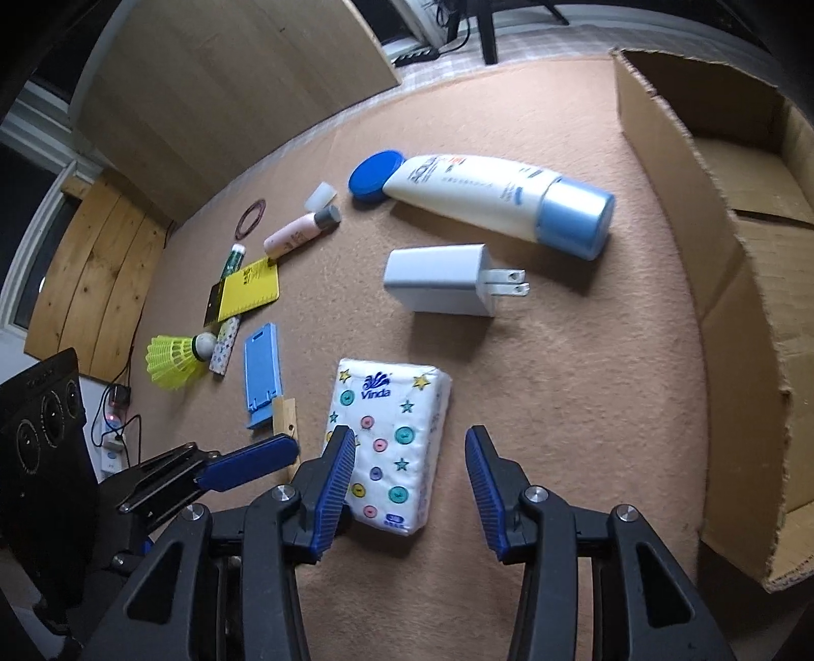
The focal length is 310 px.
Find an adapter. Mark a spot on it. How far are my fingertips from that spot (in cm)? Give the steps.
Where the fingertips would meet: at (409, 435), depth ≈ 12.9 cm
Adapter: at (436, 278), depth ≈ 13.1 cm
Ahead = object depth - fingertip depth = 13.1 - 12.9 = 0.2 cm
Right of the fingertips ≈ 1.2 cm
Down from the fingertips ≈ -6.6 cm
Total distance = √(ahead² + right² + down²) = √(0.2² + 1.2² + (-6.6)²) = 6.7 cm
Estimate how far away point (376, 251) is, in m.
0.200
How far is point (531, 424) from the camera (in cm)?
12.8
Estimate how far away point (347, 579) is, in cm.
14.2
